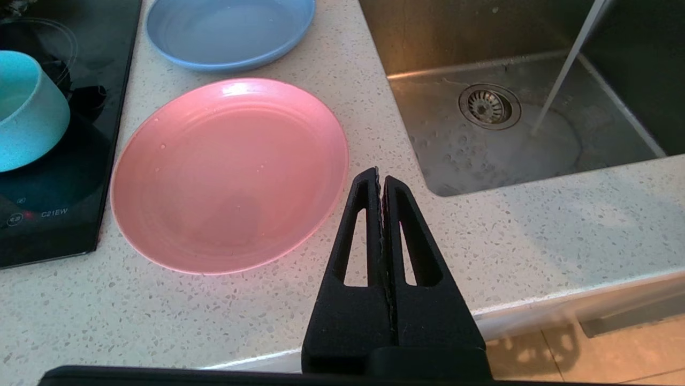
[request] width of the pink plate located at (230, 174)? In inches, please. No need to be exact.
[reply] Looks like 8 inches.
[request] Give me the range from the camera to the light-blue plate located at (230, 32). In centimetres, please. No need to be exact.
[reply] Around 43 centimetres.
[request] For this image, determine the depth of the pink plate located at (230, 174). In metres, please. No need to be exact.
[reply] It's about 0.32 metres away.
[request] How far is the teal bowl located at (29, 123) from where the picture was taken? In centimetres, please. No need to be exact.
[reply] It's roughly 29 centimetres from the lens.
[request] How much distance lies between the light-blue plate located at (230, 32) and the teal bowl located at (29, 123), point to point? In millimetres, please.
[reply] My estimate is 232 millimetres.
